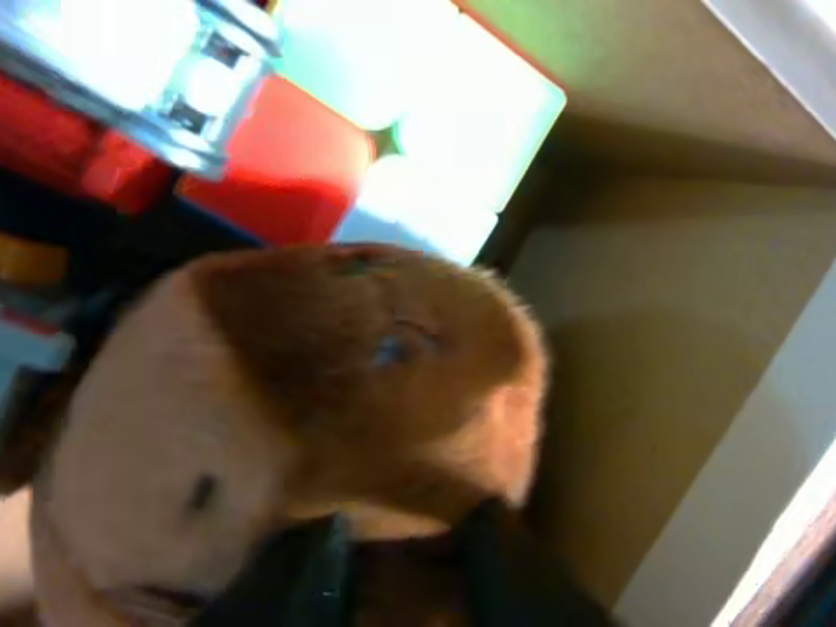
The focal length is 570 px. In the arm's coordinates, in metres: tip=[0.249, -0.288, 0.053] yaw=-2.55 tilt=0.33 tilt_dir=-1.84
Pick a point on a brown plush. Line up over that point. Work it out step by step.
Brown plush: at (309, 401)
Where the gripper would land: (393, 514)
Error right in the image ≈ -0.016 m
Error up in the image ≈ 0.029 m
Image right, in the arm's axes = (cos(yaw), sin(yaw)) = (cos(-2.55), sin(-2.55)) = (-0.830, -0.558)
Image up, in the arm's axes = (-sin(yaw), cos(yaw)) = (0.558, -0.830)
Move = error right × image right + error up × image up = -0.016 × (-0.830, -0.558) + 0.029 × (0.558, -0.830) = (0.029, -0.015) m
Target = tip + move = (0.249, -0.288) + (0.029, -0.015) = (0.278, -0.303) m
Length of the move = √(0.029² + (-0.015)²) = 0.033 m
Already lined up (within 0.02 m)? 0.033 ≥ 0.02, so no
